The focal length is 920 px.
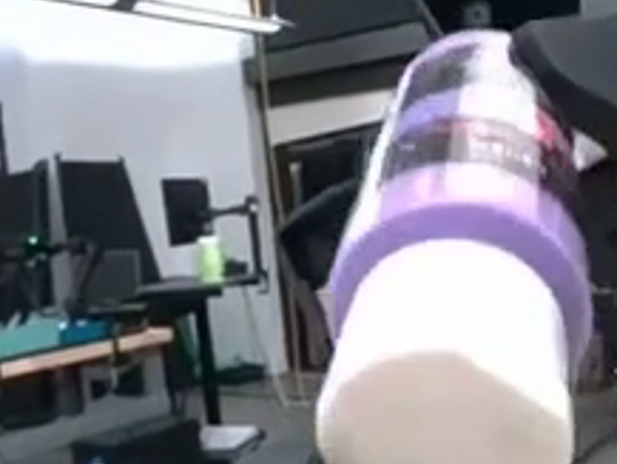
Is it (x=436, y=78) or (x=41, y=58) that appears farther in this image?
(x=41, y=58)

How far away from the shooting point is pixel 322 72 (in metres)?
5.92

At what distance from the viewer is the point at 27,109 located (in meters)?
5.56

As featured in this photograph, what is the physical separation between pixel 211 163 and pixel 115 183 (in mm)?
1252

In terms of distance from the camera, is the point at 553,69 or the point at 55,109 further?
the point at 55,109

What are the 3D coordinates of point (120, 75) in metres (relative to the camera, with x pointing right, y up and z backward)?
(-1.094, 0.921, -5.800)

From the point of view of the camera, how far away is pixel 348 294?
11.2cm

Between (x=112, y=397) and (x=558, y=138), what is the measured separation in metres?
4.25

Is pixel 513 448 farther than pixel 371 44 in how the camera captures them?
No

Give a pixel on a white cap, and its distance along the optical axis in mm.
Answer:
(450, 397), 89 mm

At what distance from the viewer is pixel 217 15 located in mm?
5702

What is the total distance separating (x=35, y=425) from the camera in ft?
12.93

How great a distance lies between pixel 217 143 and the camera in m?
6.01

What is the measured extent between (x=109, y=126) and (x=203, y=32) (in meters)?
0.86

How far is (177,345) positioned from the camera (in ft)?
16.18

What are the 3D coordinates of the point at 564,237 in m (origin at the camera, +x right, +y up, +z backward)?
(0.031, -0.001, -0.108)

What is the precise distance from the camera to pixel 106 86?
5.76m
